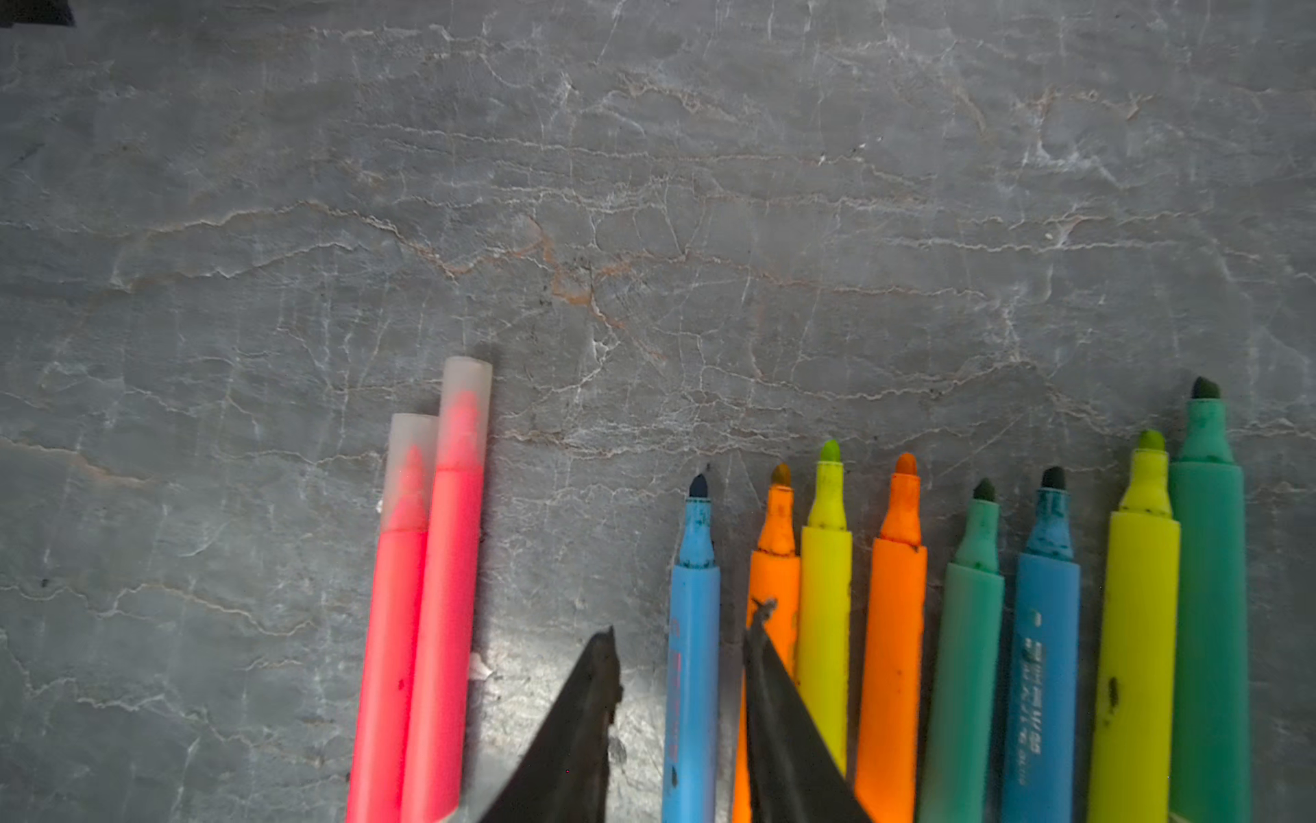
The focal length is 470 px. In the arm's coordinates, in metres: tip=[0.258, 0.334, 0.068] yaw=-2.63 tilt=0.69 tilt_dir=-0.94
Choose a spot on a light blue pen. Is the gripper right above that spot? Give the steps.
Light blue pen: at (694, 684)
Going straight down, the gripper lands at: (684, 612)
Offset right in the picture: about 0.002 m
Offset up in the picture: about -0.018 m
Picture right, in the arm's axes = (cos(yaw), sin(yaw)) = (cos(-2.63), sin(-2.63)) = (-0.872, -0.490)
Picture up, in the arm's axes = (-sin(yaw), cos(yaw)) = (0.490, -0.872)
Move = offset right * picture right + offset up * picture up = 0.002 * (-0.872, -0.490) + (-0.018) * (0.490, -0.872) = (-0.011, 0.015) m
Goal = tip + move = (0.258, 0.334) + (-0.011, 0.015) = (0.247, 0.349) m
Distance to move = sqrt((-0.011)^2 + 0.015^2) = 0.019 m
Lined up (within 0.02 m)? 0.019 < 0.02, so yes
